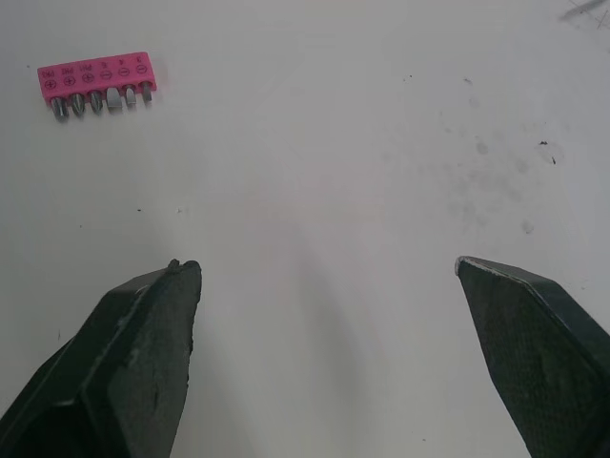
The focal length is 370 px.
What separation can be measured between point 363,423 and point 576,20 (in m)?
0.268

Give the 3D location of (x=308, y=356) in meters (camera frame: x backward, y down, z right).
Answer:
(-0.147, 0.049, 0.001)

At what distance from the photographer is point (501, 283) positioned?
79mm

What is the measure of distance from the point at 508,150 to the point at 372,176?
0.081 meters

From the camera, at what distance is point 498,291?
0.080m

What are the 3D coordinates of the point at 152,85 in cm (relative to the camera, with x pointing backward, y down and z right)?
(-16.7, -6.5, -6.8)

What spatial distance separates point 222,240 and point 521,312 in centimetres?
11.2

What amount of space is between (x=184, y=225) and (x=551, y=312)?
129mm

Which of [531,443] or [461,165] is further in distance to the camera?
[461,165]

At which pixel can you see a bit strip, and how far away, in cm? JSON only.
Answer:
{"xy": [97, 84], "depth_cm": 15.8}

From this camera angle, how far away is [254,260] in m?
0.154

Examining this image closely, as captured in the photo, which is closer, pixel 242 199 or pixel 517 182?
pixel 242 199

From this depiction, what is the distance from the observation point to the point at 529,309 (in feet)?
0.227

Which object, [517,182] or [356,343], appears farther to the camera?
[517,182]

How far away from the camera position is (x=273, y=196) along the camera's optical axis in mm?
164

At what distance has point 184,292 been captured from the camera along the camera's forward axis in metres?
0.087

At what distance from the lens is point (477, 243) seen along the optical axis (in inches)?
7.03

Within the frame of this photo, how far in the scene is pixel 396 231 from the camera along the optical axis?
17.1 centimetres
